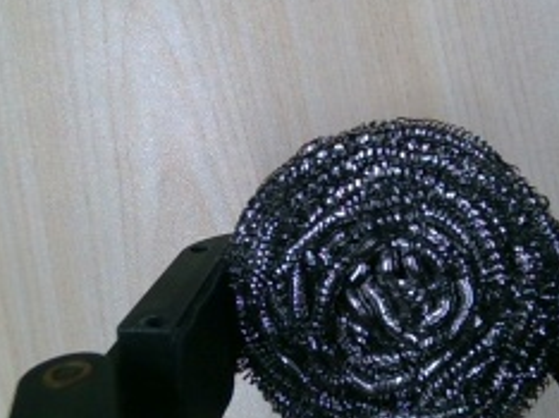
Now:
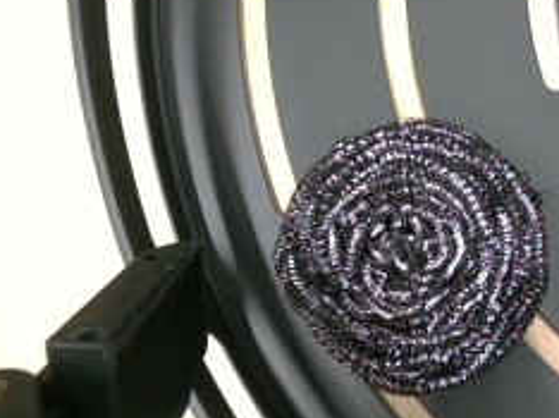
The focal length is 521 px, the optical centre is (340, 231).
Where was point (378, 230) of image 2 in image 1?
moved
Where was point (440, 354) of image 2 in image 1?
moved
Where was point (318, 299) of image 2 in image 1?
moved
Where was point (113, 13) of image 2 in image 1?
out of view
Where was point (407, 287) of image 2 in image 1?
moved
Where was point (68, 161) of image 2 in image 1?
out of view
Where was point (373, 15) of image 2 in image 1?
out of view
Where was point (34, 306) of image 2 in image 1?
out of view
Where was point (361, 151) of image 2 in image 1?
moved
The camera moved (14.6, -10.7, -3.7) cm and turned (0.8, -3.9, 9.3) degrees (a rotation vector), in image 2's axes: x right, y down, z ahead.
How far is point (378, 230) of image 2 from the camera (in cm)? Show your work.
In image 1: it moved, so can't triangulate
Estimated depth ~ 10.7 cm
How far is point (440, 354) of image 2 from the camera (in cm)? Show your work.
In image 1: it moved, so can't triangulate
Estimated depth ~ 10.6 cm
